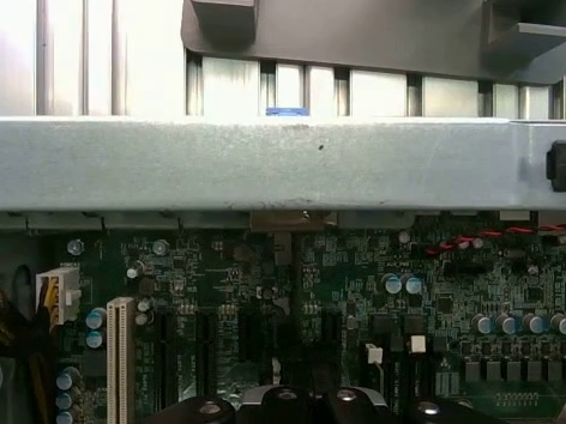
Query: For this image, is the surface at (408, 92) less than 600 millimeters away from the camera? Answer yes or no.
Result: yes
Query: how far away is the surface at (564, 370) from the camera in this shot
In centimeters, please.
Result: 23.6 centimeters
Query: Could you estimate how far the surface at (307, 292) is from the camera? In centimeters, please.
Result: 23.4 centimeters
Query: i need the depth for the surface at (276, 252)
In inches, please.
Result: 9.2 inches
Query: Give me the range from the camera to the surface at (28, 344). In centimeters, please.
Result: 17.2 centimeters
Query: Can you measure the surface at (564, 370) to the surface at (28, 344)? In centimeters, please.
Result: 24.6 centimeters
